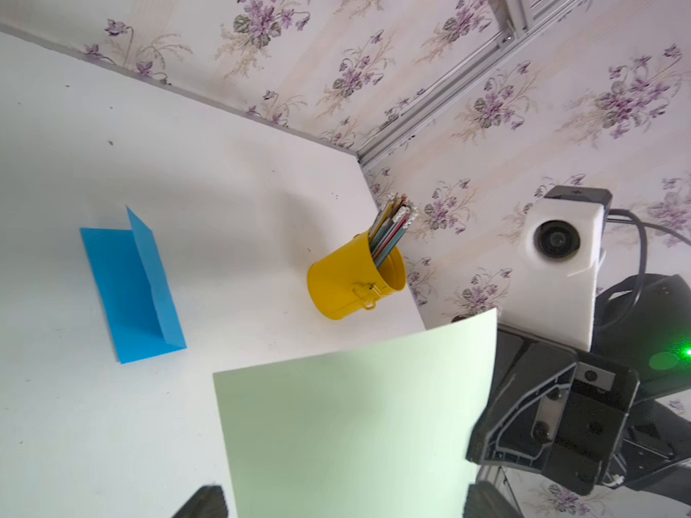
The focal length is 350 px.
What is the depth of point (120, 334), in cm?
29.8
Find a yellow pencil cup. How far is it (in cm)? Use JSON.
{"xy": [346, 283], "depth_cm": 47.7}
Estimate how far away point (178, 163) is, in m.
0.411
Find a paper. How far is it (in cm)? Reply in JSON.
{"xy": [125, 260], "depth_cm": 32.4}
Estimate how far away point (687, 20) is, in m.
0.576
